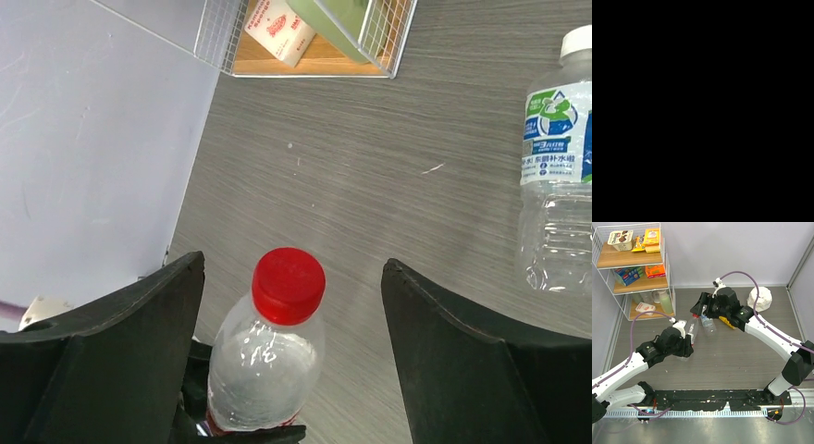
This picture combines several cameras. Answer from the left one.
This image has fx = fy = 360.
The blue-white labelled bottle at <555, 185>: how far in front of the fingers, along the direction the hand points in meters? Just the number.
0.101
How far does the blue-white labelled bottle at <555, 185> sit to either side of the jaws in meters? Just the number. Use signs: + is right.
0.185
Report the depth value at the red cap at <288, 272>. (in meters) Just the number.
0.158
